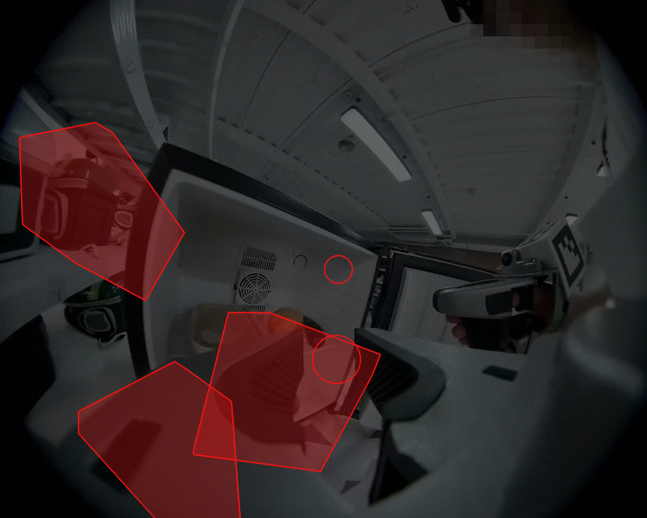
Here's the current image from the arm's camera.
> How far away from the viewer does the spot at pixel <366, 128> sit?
117.9 cm
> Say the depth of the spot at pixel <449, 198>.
222.7 cm
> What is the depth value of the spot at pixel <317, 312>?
43.2 cm
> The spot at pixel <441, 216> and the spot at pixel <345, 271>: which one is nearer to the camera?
The spot at pixel <345, 271>
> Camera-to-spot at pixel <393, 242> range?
512.4 cm
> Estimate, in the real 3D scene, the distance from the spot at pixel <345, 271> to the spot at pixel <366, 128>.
153.9 cm
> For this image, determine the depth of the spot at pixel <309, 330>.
33.4 cm
